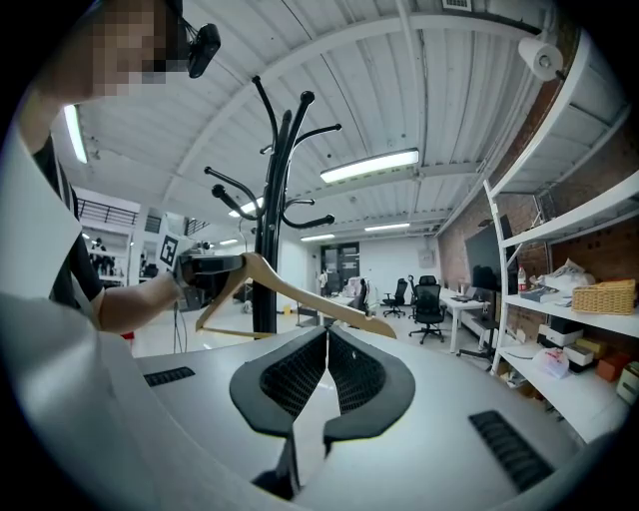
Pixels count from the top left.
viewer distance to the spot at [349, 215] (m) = 4.13
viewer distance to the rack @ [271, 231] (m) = 0.29
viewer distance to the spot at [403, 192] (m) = 2.77
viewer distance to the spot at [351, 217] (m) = 4.26
